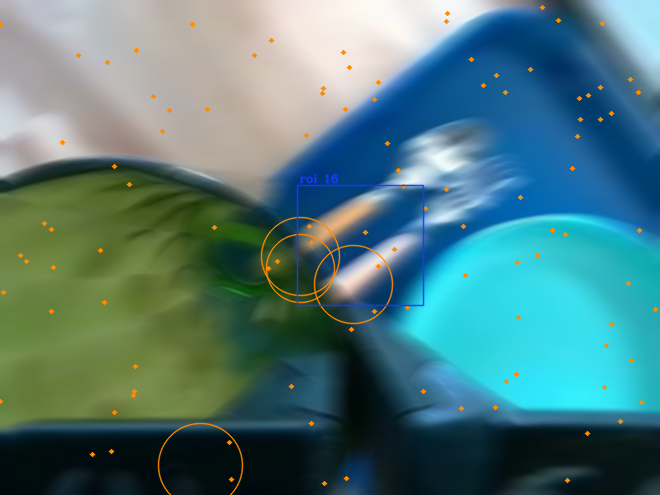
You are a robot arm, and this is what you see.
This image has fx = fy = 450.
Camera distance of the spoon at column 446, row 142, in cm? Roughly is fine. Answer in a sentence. The spoon at column 446, row 142 sits about 34 cm away.
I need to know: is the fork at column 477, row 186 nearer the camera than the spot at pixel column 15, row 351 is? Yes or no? no
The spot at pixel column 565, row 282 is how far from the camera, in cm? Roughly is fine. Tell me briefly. About 36 cm.
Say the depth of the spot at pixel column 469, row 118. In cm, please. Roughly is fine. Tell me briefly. Roughly 36 cm from the viewpoint.
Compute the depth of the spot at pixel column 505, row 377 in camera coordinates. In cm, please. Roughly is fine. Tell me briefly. Estimated at 35 cm.
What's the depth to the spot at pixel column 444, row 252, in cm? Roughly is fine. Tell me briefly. Looks like 35 cm.
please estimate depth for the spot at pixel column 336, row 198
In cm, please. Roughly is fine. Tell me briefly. Approximately 34 cm.
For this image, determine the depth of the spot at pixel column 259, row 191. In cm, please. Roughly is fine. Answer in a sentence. I'd say 34 cm.
